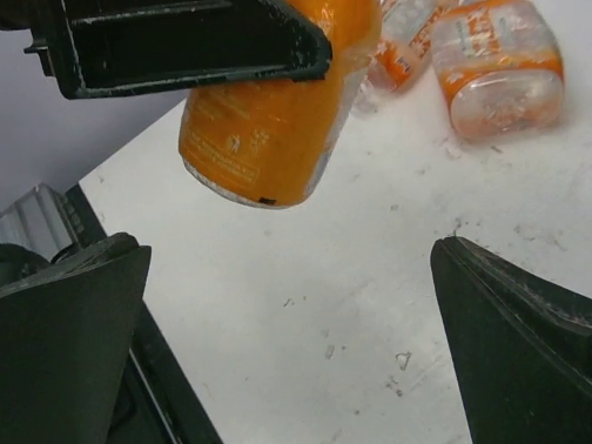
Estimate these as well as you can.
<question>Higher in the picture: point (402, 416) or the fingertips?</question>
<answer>The fingertips.</answer>
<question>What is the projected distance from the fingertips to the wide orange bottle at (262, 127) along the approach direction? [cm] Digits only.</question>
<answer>5</answer>
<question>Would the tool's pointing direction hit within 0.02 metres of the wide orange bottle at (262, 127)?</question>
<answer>Yes.</answer>
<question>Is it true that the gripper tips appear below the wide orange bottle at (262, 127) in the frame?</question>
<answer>Yes.</answer>
